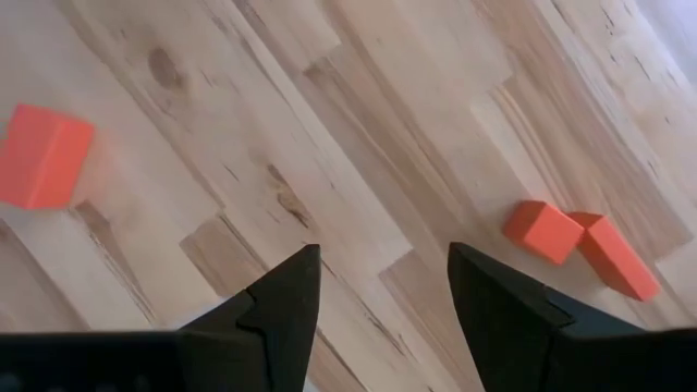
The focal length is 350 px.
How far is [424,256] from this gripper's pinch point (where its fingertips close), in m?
0.150

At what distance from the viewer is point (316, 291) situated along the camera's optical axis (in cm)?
9.7

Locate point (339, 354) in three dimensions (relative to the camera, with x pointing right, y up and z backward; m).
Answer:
(-0.012, -0.114, -0.255)

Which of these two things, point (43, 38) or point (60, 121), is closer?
point (60, 121)

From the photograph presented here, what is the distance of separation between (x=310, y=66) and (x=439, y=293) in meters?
0.184

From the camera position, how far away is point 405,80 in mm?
245

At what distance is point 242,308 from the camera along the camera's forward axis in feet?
0.214

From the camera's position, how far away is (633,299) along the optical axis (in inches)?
10.04

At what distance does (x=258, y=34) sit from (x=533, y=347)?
0.811ft

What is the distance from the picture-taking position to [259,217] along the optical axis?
24.9 cm

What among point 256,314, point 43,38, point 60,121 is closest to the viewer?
point 256,314

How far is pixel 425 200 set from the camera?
250 millimetres

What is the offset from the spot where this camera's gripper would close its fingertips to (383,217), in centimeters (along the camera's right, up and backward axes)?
(0.9, 0.4, -14.1)

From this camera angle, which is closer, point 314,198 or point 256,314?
point 256,314

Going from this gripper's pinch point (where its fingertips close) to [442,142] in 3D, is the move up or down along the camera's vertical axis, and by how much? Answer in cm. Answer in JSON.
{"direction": "up", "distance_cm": 5.7}

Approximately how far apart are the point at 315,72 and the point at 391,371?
22.1 centimetres

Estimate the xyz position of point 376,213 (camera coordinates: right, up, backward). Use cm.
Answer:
(1.5, -1.2, -25.0)

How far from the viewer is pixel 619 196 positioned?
0.823 ft

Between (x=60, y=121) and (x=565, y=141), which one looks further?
(x=565, y=141)

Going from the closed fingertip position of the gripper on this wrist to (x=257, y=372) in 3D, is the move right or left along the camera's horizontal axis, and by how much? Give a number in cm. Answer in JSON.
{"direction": "left", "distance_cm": 2.6}

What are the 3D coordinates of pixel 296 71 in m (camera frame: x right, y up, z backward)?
(-0.041, 0.087, -0.244)

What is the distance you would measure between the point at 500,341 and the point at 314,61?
21.7 centimetres

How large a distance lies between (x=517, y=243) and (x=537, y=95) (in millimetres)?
105

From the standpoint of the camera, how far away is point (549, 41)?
0.801 feet

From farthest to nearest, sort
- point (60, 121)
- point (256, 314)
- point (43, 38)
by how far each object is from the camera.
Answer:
point (43, 38) → point (60, 121) → point (256, 314)

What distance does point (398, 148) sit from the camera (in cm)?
24.8

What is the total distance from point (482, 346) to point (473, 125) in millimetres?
191
